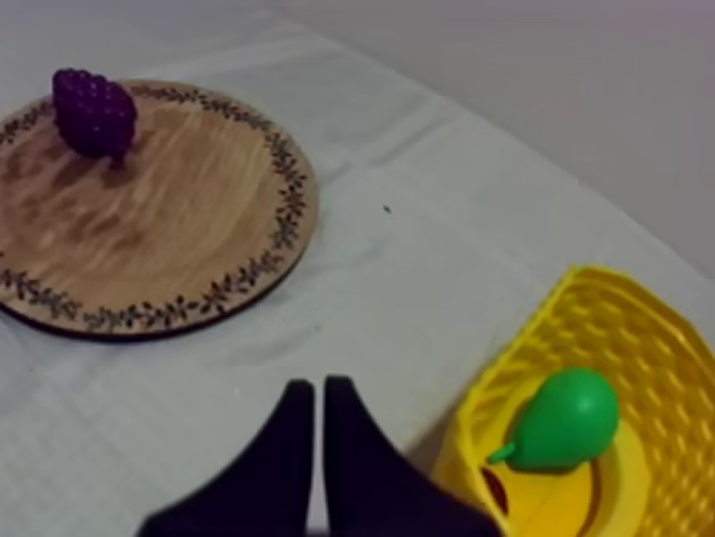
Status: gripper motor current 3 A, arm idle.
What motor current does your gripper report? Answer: My gripper reports a motor current of 3 A.
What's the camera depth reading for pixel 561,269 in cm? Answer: 49.6 cm
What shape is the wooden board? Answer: The wooden board is round.
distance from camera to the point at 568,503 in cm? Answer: 33.1 cm
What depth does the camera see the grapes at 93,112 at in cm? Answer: 40.2 cm
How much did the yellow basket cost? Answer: Can't tell from the photo.
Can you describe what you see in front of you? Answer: A round wooden board with a leafy border holds a purple berry-like object, and a yellow basket nearby contains a green pear-like object and some yellow items, all on a whitish surface.
